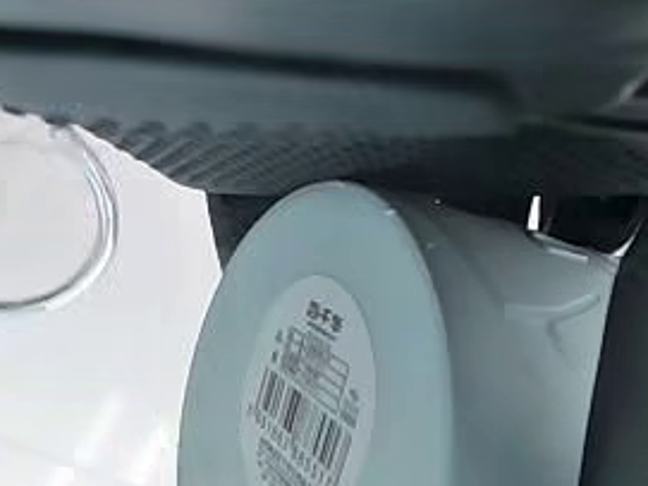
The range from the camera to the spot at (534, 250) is 8.4 cm.
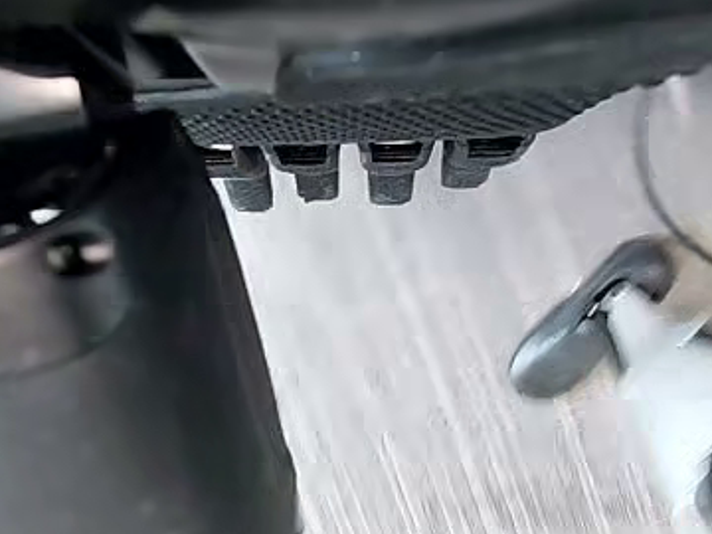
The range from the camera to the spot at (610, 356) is 59.8 cm.
